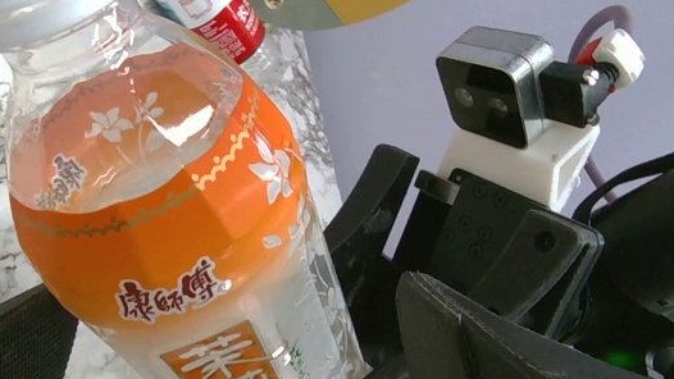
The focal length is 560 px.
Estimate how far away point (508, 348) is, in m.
0.09
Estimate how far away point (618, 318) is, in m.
0.28
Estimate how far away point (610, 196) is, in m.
0.28
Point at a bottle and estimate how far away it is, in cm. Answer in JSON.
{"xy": [169, 234], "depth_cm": 10.1}
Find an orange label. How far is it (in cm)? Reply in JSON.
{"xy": [223, 368], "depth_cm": 13.6}
